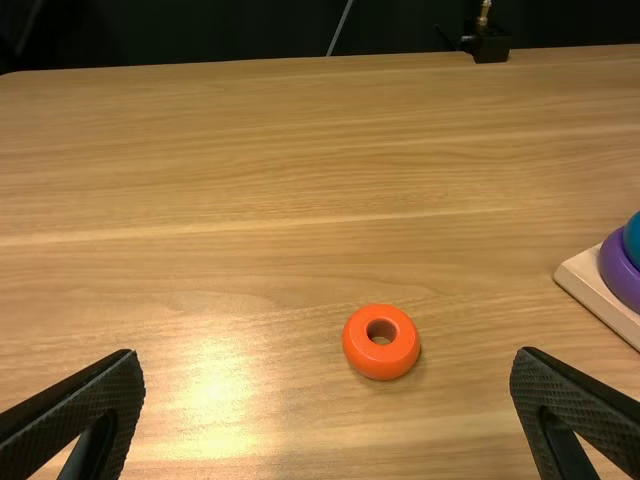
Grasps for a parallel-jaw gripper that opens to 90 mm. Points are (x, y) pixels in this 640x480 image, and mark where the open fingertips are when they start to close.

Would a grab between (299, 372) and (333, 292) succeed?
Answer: No

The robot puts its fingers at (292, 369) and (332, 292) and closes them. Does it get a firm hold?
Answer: No

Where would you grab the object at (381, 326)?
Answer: [[324, 338], [437, 361]]

